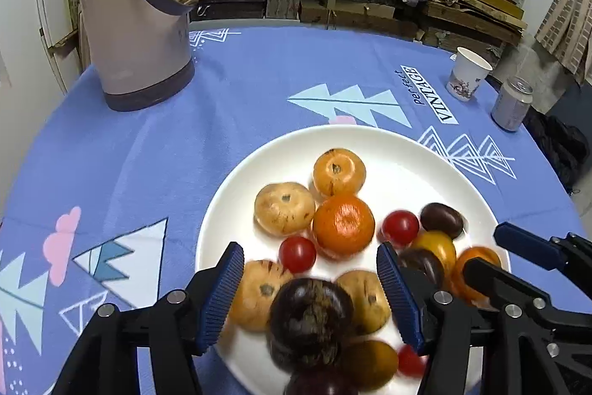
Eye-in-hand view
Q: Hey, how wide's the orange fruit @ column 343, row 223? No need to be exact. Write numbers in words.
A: four centimetres
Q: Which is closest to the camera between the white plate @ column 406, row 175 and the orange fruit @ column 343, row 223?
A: the orange fruit
